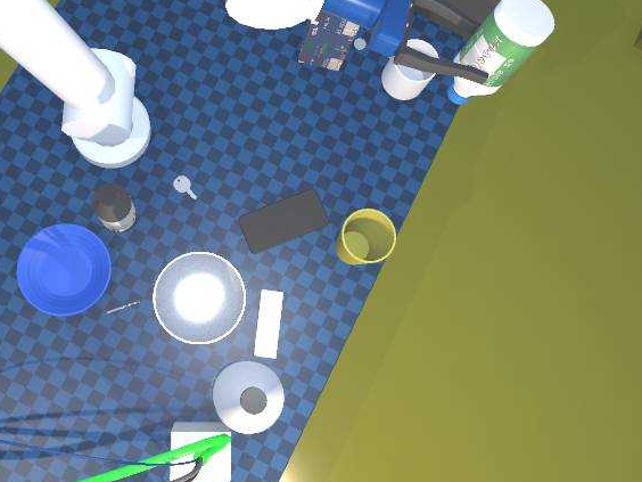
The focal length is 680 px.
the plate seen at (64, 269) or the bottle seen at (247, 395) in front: bottle
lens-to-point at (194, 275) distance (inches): 43
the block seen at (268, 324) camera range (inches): 42
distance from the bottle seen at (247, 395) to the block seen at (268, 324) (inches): 12
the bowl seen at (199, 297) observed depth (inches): 43
